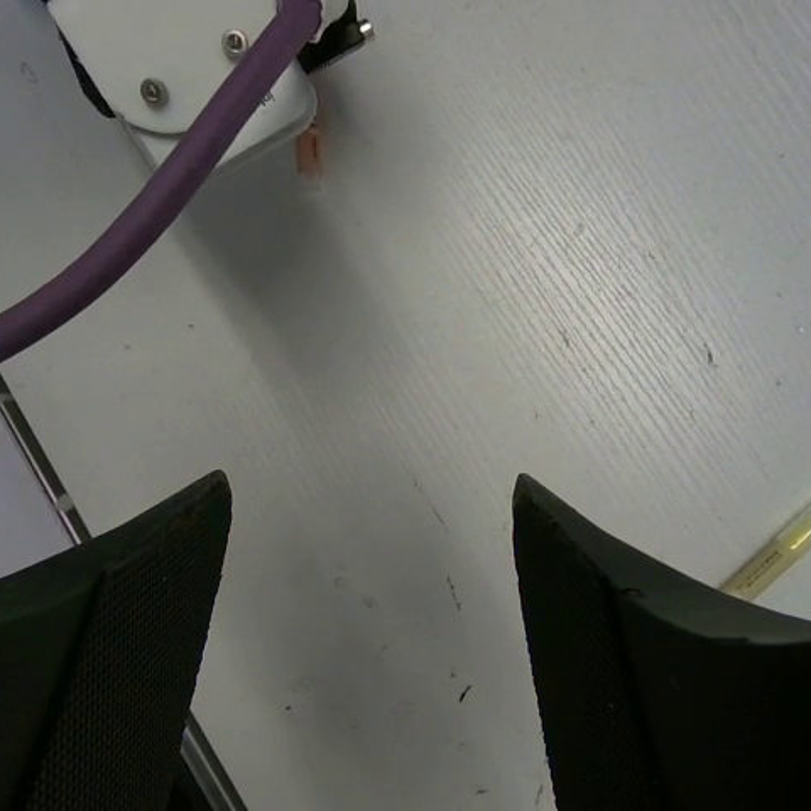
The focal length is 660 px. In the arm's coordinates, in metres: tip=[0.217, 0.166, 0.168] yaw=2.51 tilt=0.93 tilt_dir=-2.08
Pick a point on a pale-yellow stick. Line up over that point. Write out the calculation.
Pale-yellow stick: pixel (794, 538)
Going straight down, the gripper lands at: (434, 462)
Offset right in the picture: about 0.153 m
Offset up in the picture: about -0.029 m
Picture right, in the arm's axes = (cos(yaw), sin(yaw)) = (cos(2.51), sin(2.51)) = (-0.807, 0.590)
Picture up, in the arm's axes = (-sin(yaw), cos(yaw)) = (-0.590, -0.807)
Move = offset right * picture right + offset up * picture up = 0.153 * (-0.807, 0.590) + (-0.029) * (-0.590, -0.807) = (-0.106, 0.114) m
Target = tip + move = (0.217, 0.166) + (-0.106, 0.114) = (0.111, 0.280) m
Length of the move = sqrt((-0.106)^2 + 0.114^2) = 0.156 m
Already lined up (within 0.02 m)? 0.156 >= 0.02, so no
